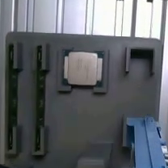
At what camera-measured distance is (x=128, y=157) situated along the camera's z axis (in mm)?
418

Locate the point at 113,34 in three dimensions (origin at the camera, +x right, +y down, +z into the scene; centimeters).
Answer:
(4.1, -6.6, 43.5)

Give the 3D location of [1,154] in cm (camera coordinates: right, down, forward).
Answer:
(-11.4, 9.8, 45.1)

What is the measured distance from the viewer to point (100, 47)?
425 mm

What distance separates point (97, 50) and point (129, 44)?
0.04 meters

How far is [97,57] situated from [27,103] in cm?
11.2

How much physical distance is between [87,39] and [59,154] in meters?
0.16

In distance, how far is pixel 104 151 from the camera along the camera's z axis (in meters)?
0.35

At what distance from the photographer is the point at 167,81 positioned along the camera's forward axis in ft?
1.40

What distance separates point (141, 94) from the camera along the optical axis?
16.62 inches

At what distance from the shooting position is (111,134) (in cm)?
42.4

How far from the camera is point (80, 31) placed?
0.44 meters

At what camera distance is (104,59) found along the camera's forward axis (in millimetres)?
421

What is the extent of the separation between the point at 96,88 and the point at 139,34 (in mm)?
94

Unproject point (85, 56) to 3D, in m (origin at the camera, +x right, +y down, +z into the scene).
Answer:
(0.003, -0.034, 0.417)

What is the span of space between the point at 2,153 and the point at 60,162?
8.4 cm

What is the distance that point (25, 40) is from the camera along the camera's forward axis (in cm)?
44.0
